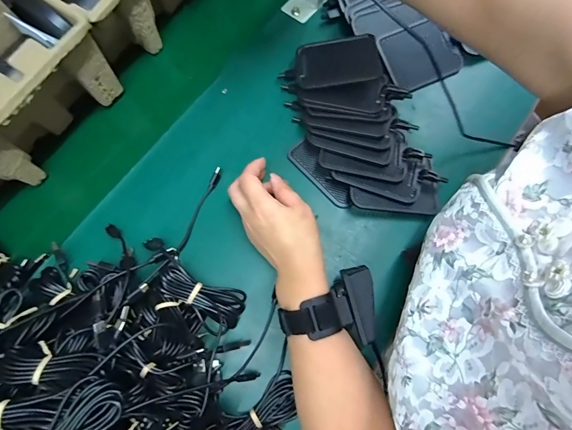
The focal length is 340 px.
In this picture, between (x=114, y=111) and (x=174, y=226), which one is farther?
(x=114, y=111)

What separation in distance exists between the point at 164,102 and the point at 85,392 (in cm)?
37.8

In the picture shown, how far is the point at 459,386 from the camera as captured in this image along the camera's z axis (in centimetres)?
21.4

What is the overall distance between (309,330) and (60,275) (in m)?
0.27

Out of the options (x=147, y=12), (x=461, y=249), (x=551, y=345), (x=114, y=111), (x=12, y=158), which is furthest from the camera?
(x=114, y=111)

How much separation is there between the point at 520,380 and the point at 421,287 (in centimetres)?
9.0

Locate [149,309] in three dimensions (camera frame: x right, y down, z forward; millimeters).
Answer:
(-137, 95, 346)

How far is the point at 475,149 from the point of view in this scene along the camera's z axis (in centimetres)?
42.5

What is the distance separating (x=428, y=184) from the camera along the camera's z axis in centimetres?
38.9

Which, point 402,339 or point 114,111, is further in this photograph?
point 114,111

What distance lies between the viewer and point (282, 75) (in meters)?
0.43

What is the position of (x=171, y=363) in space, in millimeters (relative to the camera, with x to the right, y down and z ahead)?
(-103, 133, 308)

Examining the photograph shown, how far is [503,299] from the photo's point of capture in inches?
8.14

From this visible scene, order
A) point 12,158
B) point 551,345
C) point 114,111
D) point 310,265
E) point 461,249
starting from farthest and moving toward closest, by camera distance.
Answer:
1. point 114,111
2. point 12,158
3. point 310,265
4. point 461,249
5. point 551,345

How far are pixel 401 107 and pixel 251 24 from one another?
275mm

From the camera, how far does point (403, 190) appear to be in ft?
1.25

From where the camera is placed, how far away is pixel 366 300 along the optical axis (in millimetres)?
331

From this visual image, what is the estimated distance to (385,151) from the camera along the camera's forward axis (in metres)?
0.39

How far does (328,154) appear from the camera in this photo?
391 mm

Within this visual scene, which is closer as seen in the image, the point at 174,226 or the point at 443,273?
the point at 443,273

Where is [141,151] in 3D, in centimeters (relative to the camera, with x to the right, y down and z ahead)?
(-21.6, -9.5, 51.3)

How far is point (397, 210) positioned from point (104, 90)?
0.37 metres

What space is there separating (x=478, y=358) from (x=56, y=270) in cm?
39.9
